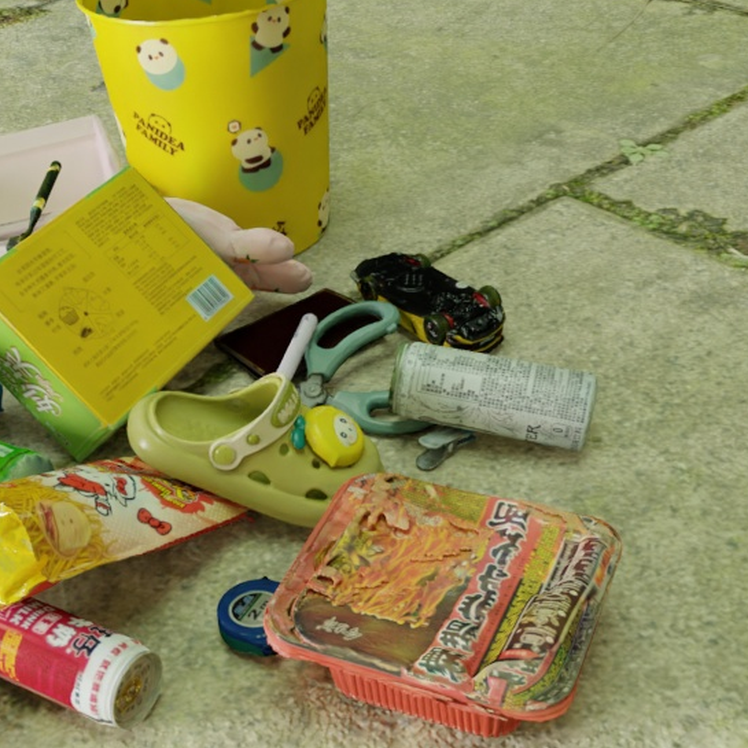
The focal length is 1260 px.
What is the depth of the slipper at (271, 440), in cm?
88.0
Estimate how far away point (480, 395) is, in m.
0.901
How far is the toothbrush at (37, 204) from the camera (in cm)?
110.9
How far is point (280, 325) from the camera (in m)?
1.066
